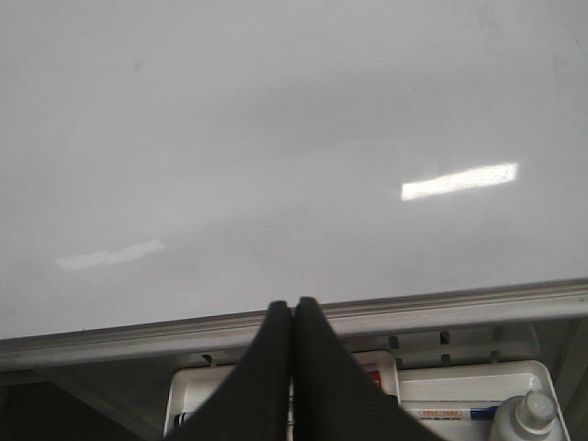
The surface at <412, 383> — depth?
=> Approximately 36.5 centimetres.
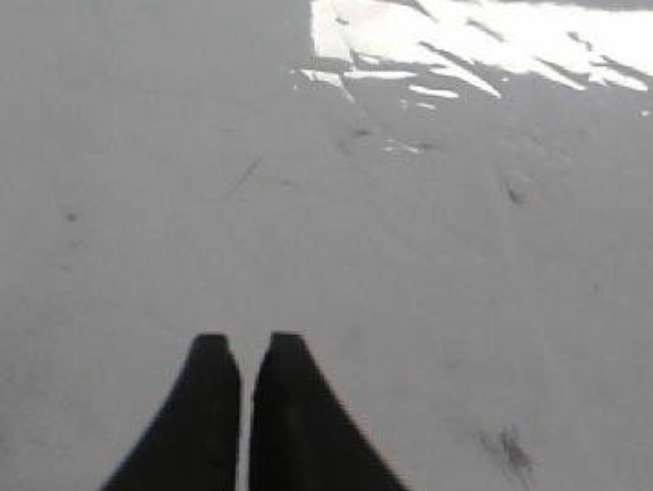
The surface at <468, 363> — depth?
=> Approximately 27.1 centimetres.
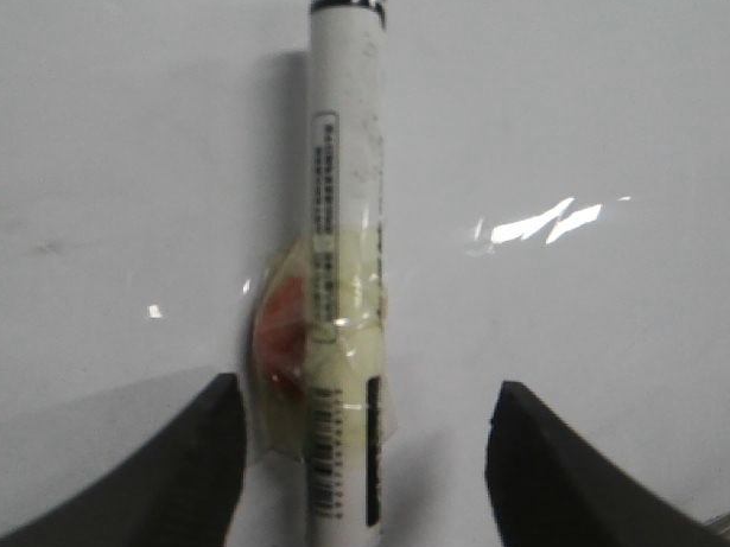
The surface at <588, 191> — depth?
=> Approximately 15.7 centimetres.
